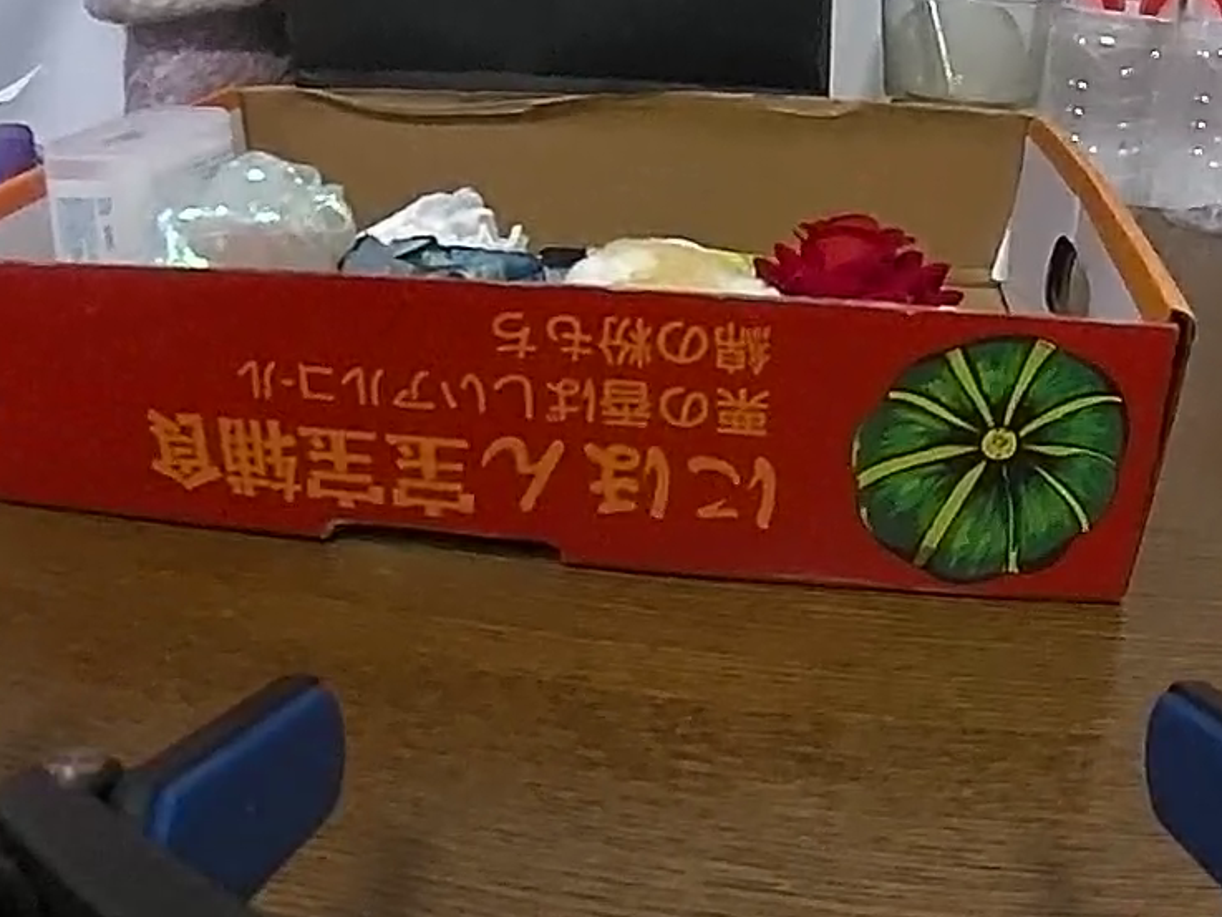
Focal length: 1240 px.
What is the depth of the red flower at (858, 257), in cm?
34.6
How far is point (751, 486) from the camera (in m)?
0.266
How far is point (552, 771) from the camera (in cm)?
21.8
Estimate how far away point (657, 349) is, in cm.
25.3
